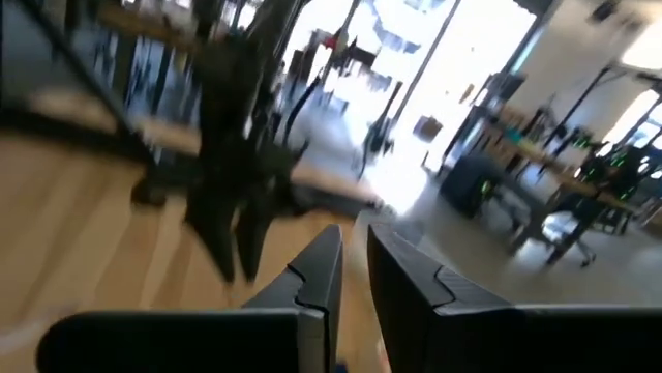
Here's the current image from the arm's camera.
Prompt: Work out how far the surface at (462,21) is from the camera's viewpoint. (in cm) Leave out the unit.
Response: 386.8

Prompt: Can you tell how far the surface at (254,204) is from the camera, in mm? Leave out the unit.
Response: 349

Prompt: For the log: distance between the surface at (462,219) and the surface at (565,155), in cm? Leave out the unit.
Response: 123.6

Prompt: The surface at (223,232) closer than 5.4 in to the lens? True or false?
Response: false

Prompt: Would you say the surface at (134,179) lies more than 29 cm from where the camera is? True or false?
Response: true

